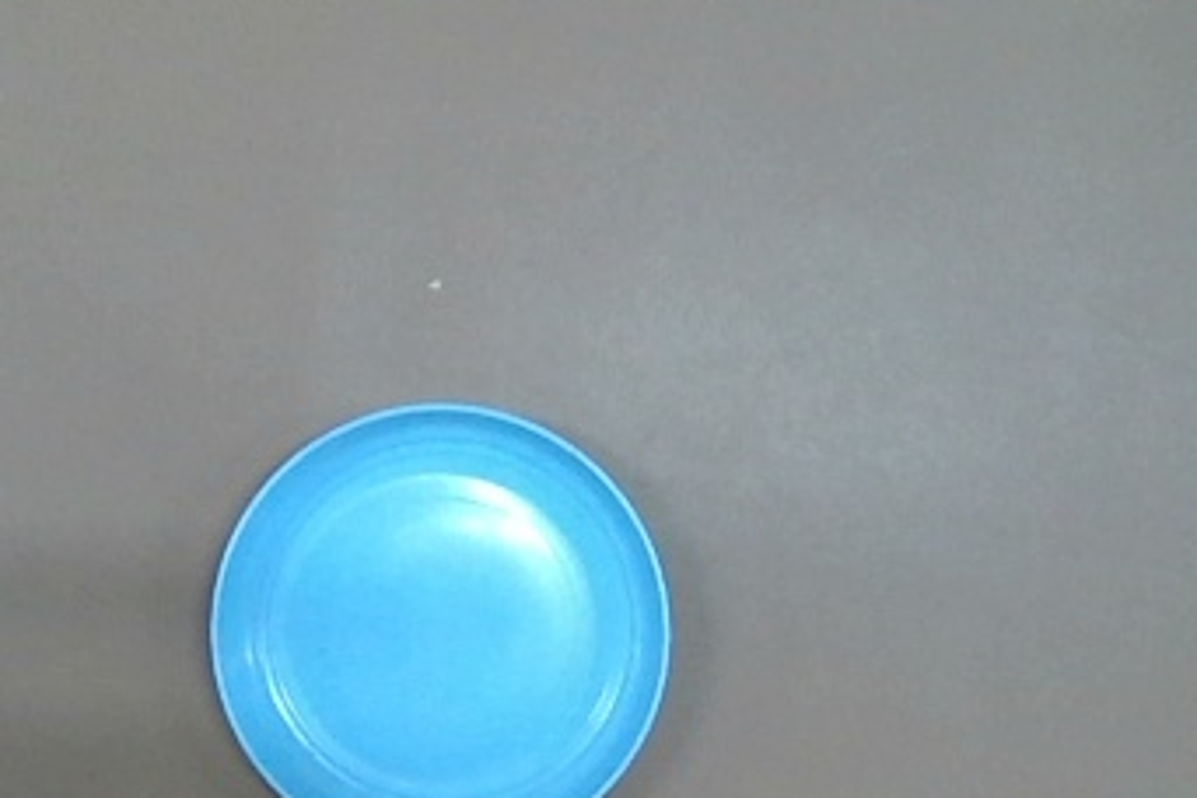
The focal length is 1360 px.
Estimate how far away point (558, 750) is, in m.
0.59
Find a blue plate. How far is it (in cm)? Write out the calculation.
Location: (442, 607)
Edge pixels: (211, 633), (666, 633)
Size in pixels = 666 - 211 = 455 px
Real size ~ 19.6 cm
Depth = focal length * real size / size in pixels = 1360 * 19.6 / 455 = 58.6 cm
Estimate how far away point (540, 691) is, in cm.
59.6
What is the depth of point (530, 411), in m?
0.59
